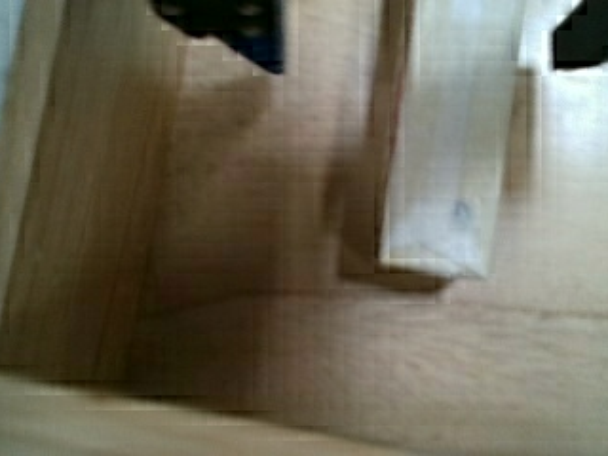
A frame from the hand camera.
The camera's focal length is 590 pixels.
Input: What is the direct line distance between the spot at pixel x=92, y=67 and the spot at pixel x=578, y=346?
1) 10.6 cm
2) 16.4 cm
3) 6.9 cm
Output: 2
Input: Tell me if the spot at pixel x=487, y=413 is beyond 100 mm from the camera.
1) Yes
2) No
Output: 1
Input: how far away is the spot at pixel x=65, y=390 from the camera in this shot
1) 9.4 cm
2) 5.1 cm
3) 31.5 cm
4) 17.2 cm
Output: 1
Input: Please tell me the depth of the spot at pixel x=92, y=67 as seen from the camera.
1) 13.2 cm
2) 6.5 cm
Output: 1
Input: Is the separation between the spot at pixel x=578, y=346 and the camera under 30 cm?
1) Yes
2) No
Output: 1
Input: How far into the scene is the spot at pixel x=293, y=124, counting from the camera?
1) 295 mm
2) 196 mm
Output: 2
